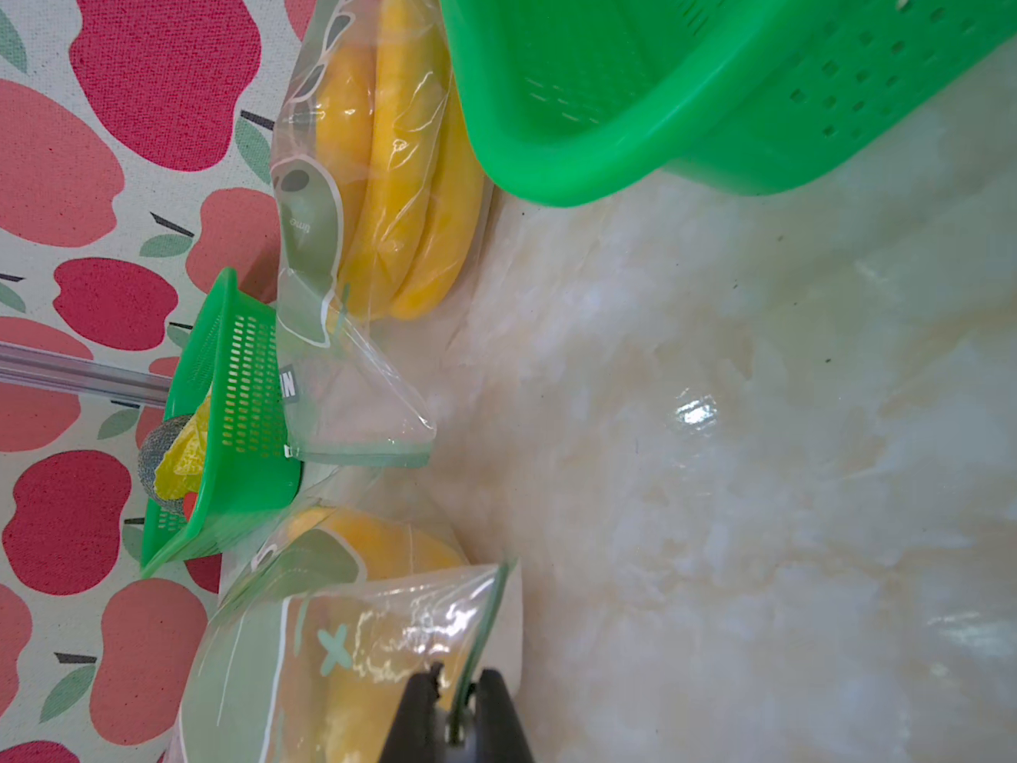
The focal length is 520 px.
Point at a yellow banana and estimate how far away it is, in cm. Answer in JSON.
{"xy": [411, 38], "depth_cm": 26.7}
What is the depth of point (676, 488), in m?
0.192
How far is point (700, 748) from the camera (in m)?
0.169
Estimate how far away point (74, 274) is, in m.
0.623
